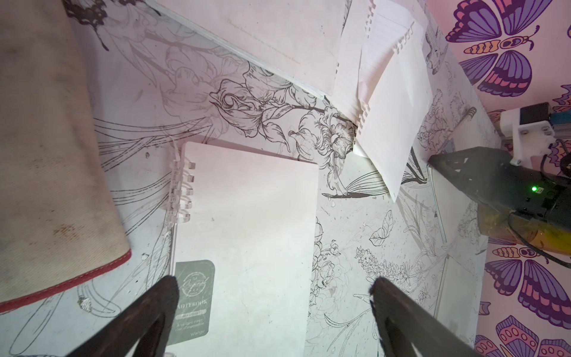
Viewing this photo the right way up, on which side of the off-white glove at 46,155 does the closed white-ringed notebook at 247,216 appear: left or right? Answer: Right
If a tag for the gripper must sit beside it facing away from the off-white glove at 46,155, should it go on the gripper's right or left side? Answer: Right
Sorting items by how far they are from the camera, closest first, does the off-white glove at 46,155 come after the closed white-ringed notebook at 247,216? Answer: No
